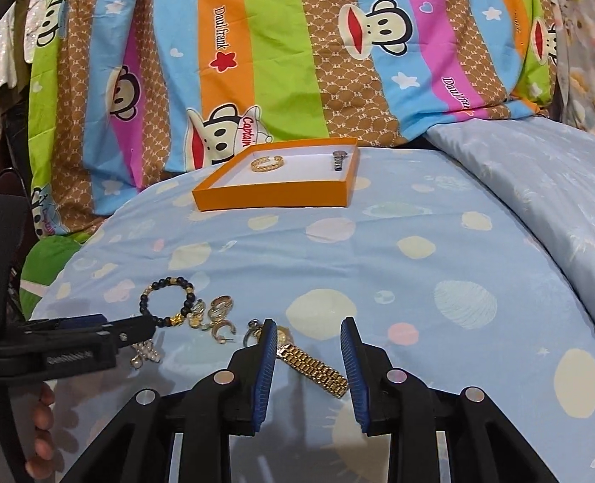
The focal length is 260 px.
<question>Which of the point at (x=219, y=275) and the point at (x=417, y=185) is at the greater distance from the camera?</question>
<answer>The point at (x=417, y=185).</answer>
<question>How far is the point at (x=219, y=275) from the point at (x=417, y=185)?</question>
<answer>The distance is about 261 millimetres.</answer>
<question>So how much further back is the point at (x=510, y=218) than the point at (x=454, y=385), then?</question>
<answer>Depth difference is 111 millimetres.</answer>
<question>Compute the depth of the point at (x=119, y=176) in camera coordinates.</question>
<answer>612 millimetres.</answer>
